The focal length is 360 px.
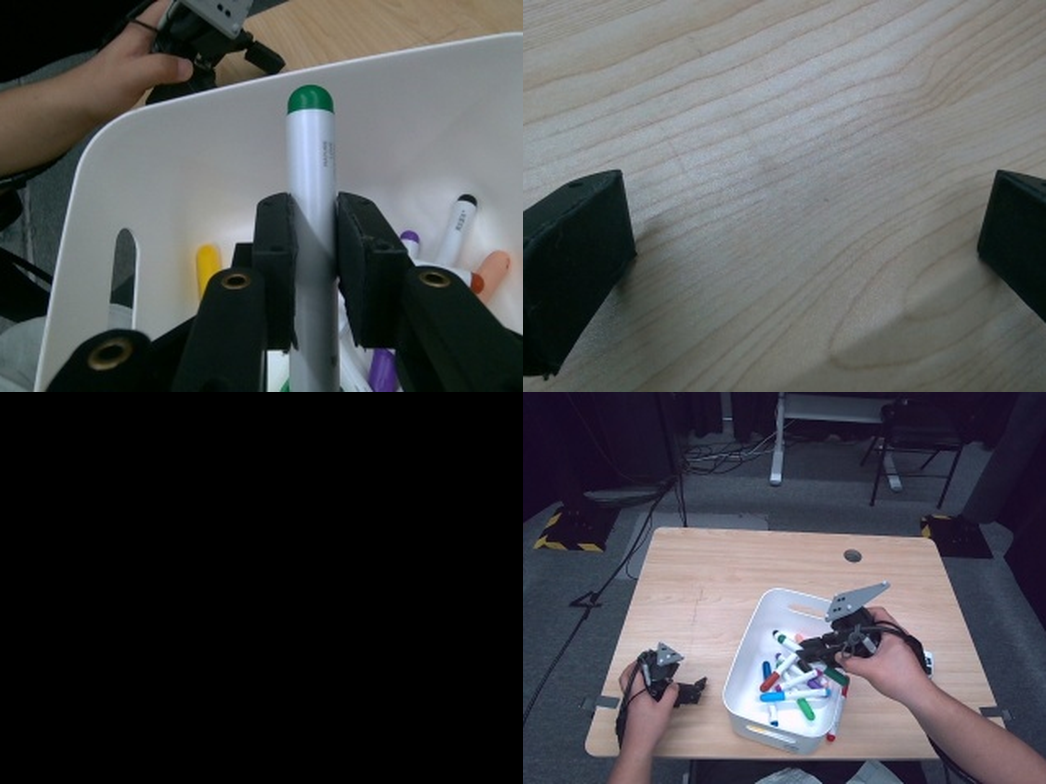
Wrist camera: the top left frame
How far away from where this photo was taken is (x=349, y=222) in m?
0.086

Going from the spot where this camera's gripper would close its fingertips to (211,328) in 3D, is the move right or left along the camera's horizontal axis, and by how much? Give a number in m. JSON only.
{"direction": "left", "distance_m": 0.023}

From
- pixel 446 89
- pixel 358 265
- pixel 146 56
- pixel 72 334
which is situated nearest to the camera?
pixel 358 265

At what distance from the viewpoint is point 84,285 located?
0.575 feet

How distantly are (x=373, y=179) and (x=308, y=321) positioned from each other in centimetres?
20.1

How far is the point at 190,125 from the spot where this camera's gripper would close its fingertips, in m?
0.124

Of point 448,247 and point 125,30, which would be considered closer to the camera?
point 448,247

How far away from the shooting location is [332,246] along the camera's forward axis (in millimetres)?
98

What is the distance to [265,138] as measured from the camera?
228mm

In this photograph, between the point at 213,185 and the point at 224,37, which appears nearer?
the point at 213,185

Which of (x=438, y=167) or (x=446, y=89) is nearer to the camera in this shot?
(x=446, y=89)

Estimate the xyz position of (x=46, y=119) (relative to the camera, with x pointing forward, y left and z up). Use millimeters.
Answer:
(305, 178, 63)

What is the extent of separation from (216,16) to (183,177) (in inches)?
5.00

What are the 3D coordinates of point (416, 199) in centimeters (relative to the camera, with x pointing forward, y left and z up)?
(28.2, -12.6, -0.3)

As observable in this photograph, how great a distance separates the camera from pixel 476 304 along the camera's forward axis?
6.0 centimetres

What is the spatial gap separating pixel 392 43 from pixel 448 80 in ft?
0.704

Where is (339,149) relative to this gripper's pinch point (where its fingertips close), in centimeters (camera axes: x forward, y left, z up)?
(13.2, -3.8, 3.9)

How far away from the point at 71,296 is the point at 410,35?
39.9 cm

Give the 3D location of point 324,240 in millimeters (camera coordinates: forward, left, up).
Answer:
(96, -17, -12)

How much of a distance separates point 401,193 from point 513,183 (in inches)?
3.15

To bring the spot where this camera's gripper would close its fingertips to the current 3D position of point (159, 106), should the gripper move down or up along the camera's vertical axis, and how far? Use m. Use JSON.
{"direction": "up", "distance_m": 0.055}

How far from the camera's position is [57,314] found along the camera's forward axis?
6.20 inches

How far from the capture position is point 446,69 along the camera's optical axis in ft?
0.620

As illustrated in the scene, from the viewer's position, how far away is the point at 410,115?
21.9 cm

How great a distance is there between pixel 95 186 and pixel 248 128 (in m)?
0.093

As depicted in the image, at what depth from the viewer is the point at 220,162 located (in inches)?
9.56

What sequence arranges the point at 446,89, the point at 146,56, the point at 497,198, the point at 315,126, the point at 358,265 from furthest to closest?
the point at 146,56
the point at 497,198
the point at 446,89
the point at 315,126
the point at 358,265
